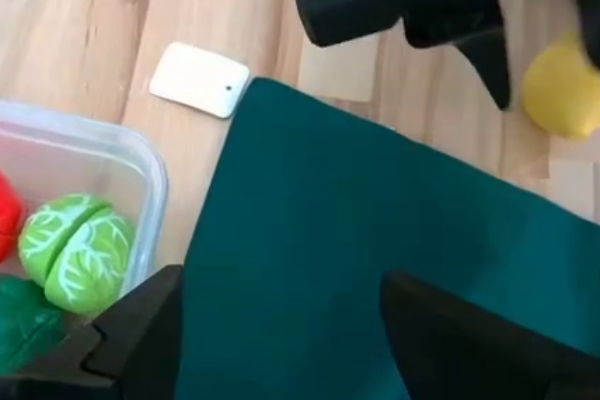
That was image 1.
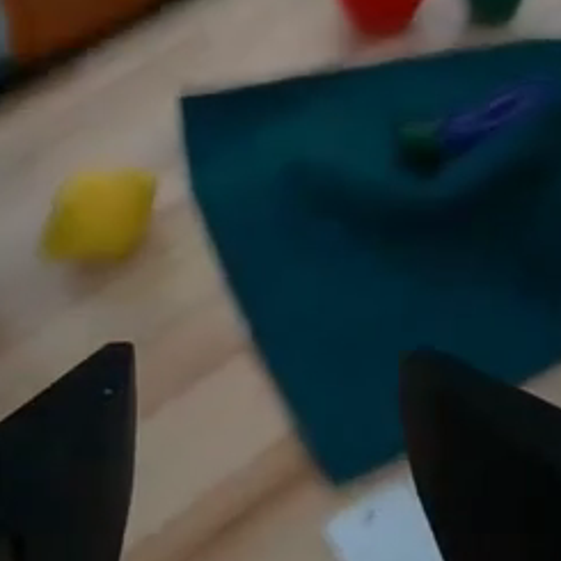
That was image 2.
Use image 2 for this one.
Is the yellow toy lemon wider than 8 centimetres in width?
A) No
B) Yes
A)
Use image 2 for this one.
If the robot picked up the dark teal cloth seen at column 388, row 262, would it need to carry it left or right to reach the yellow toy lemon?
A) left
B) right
A)
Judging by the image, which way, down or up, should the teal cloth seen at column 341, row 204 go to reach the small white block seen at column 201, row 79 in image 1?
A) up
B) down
A)
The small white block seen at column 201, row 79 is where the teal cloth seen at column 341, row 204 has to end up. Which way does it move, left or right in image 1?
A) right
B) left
B)
